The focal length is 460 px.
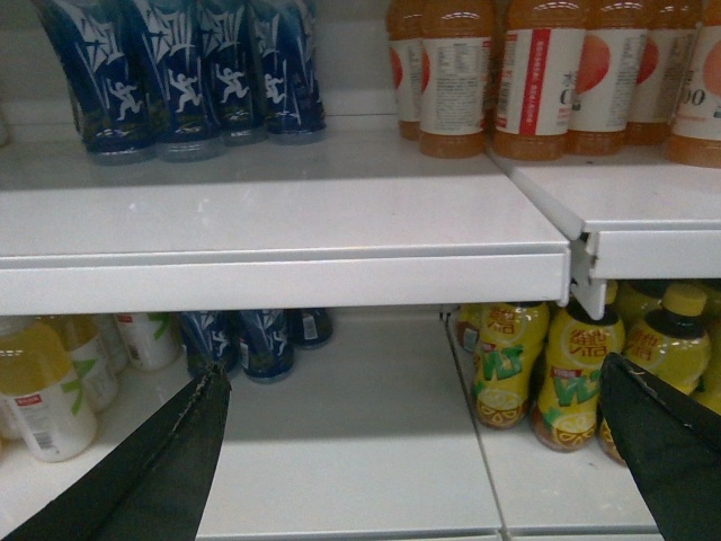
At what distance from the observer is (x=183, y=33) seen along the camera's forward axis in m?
0.406

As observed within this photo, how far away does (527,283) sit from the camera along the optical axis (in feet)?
0.880

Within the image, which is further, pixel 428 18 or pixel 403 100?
pixel 403 100

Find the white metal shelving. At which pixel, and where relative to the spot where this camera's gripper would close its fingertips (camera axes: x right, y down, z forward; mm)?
[283, 272], offset (-60, -28, 168)

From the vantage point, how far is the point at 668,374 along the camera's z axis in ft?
1.317

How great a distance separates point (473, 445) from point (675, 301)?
0.826 ft

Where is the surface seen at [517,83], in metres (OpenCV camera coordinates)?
(0.125, -0.166, 0.378)

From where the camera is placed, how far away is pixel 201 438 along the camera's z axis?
85 mm

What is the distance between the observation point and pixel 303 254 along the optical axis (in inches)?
10.48

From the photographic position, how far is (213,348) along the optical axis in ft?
1.877

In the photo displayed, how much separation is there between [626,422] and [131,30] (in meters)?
0.486

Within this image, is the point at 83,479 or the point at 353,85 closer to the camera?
the point at 83,479

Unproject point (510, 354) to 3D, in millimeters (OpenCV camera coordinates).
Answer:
(143, 75, 458)

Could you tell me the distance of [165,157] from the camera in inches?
17.94

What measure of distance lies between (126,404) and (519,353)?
48.0 centimetres

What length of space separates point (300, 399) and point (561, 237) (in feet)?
1.338

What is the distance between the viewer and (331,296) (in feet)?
0.896

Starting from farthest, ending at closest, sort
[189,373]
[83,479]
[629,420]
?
[189,373]
[629,420]
[83,479]
